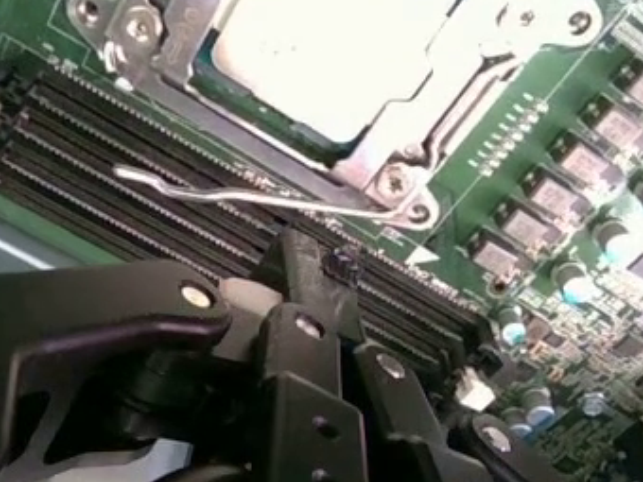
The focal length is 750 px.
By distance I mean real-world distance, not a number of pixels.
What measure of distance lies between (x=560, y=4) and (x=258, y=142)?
0.073 m

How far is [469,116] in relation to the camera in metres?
0.180

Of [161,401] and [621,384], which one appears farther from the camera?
[621,384]

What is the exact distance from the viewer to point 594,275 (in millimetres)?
207

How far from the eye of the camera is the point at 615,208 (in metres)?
0.198

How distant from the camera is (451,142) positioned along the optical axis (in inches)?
7.21

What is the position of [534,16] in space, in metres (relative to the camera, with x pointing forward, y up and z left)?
(0.170, 0.047, -0.045)

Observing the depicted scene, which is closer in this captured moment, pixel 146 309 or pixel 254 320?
pixel 146 309

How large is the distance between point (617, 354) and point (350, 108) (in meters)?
0.109

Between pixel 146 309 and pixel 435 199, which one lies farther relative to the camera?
pixel 435 199

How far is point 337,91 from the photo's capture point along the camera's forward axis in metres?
0.174

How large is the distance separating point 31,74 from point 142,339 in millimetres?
105

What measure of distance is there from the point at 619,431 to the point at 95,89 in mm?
183

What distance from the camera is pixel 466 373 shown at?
206mm

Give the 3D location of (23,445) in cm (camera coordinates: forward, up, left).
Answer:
(8.7, -2.5, 3.6)

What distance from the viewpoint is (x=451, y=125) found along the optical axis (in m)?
0.181

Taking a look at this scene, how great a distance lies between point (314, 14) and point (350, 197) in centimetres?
4.8

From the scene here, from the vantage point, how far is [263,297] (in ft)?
0.423

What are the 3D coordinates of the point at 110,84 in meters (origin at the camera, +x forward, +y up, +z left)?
(0.180, 0.037, 0.051)

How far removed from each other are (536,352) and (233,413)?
13.6 centimetres

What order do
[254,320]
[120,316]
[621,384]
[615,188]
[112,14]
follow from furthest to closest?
1. [621,384]
2. [615,188]
3. [112,14]
4. [254,320]
5. [120,316]

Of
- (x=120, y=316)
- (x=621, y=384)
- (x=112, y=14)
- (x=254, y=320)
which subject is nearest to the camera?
(x=120, y=316)

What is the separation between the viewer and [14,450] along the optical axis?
0.283 feet
